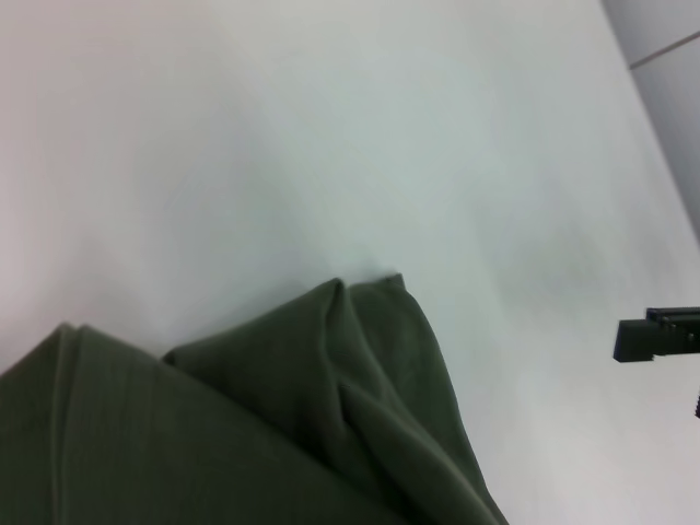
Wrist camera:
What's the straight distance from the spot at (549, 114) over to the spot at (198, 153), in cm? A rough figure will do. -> 33 cm
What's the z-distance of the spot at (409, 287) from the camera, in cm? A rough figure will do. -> 38 cm
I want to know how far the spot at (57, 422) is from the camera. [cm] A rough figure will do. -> 24 cm
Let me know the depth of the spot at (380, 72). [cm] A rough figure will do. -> 41 cm
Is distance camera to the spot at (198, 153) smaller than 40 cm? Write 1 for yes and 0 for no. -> 1
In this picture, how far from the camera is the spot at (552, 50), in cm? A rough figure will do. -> 56 cm
